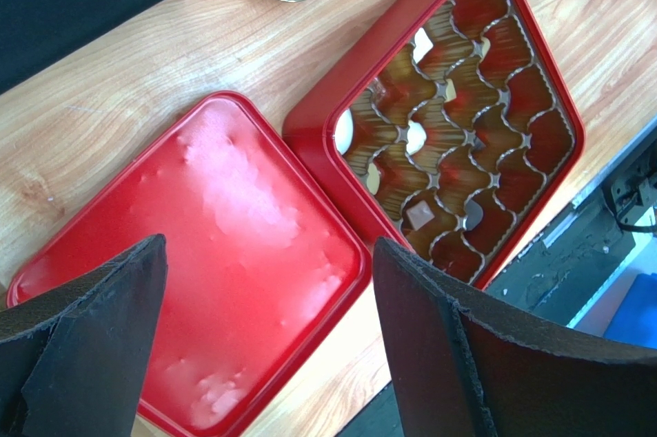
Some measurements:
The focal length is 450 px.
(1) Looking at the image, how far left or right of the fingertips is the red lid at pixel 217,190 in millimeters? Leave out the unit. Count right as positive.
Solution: -35
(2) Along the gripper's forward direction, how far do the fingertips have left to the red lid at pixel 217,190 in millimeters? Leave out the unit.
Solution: 106
